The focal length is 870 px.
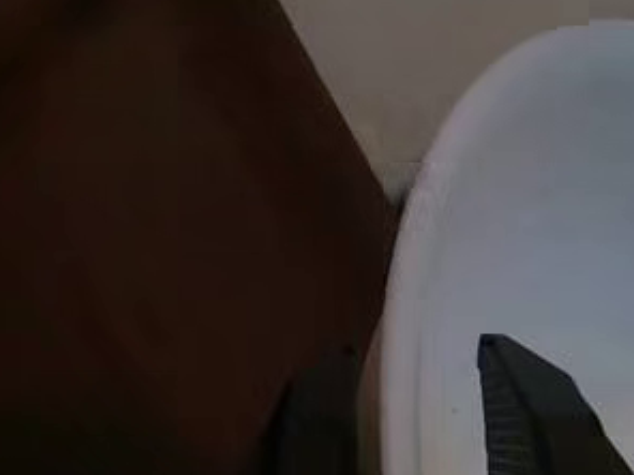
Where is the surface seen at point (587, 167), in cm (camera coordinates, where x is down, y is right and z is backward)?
(-1.3, 5.0, -15.9)

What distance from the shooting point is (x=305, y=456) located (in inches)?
3.19

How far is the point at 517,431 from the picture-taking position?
0.087m

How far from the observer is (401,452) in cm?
8.8

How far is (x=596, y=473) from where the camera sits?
80 mm

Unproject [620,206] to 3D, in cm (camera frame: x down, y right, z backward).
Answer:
(-0.6, 5.8, -16.5)

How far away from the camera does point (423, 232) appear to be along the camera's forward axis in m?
0.104

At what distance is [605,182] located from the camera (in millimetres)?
162

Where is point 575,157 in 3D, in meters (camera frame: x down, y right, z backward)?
(-0.014, 0.046, -0.156)

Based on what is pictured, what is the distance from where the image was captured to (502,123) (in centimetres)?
13.1

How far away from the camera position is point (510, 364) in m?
0.092

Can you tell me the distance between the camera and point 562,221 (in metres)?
0.160
